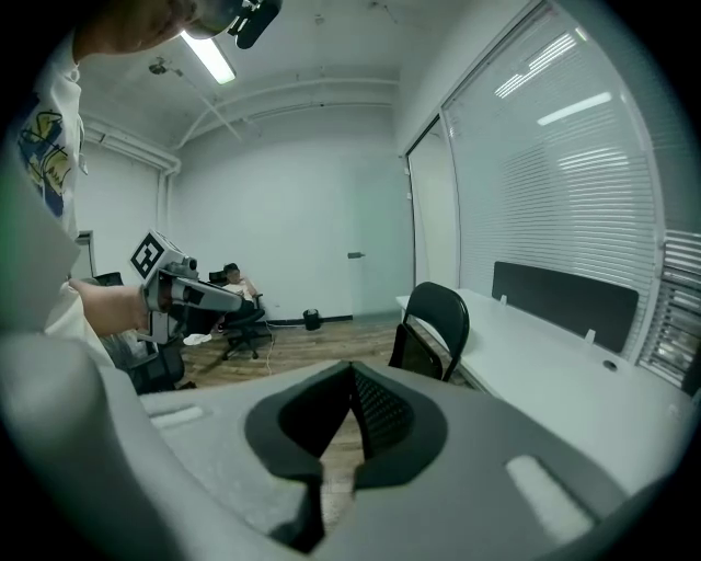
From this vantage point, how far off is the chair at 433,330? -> 67.9 cm from the camera.
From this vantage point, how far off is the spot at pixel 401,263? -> 217.7 cm from the camera.
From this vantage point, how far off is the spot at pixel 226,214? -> 205.8 cm from the camera.
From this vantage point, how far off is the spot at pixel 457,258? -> 124.7 cm from the camera.
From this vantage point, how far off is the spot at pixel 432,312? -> 68.1 cm from the camera.
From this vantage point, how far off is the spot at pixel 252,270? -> 224.3 cm from the camera.
